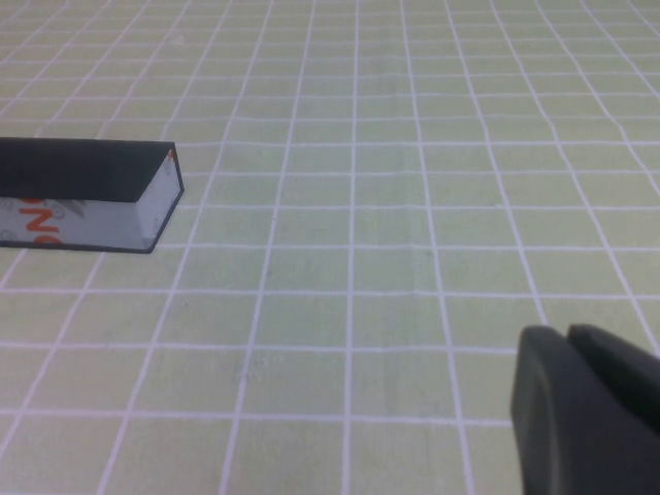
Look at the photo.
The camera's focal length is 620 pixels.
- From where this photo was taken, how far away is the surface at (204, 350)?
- 326 mm
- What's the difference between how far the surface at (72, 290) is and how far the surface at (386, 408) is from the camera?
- 73 mm
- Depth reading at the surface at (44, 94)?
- 586 mm
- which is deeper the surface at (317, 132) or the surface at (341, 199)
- the surface at (317, 132)
